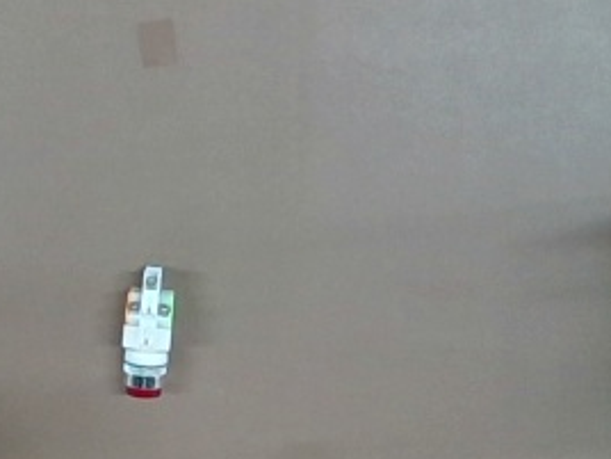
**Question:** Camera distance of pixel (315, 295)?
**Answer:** 23.4 inches

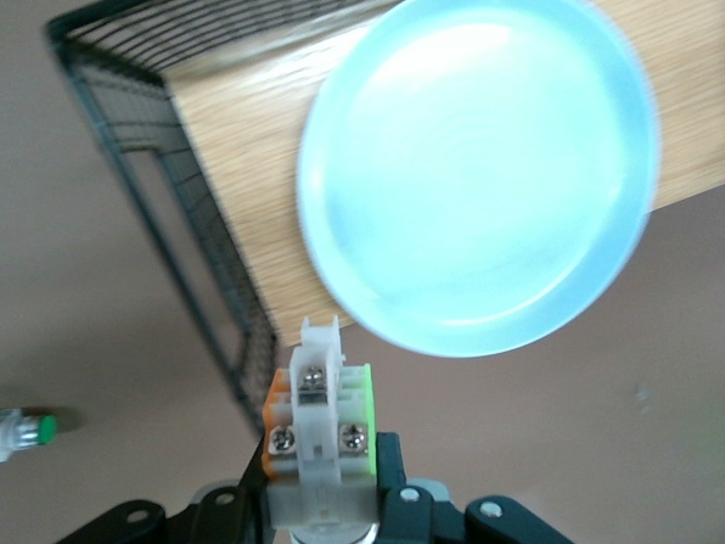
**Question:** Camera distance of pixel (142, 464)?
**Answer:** 17.9 inches

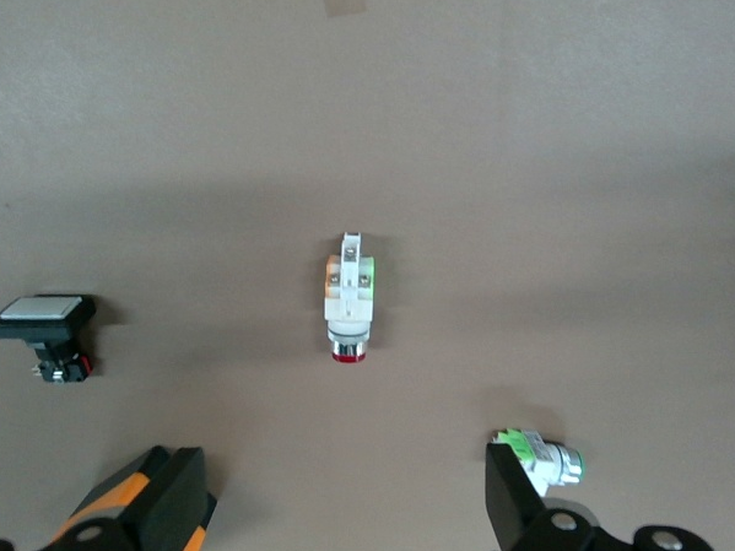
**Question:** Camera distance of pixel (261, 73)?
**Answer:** 11.2 inches

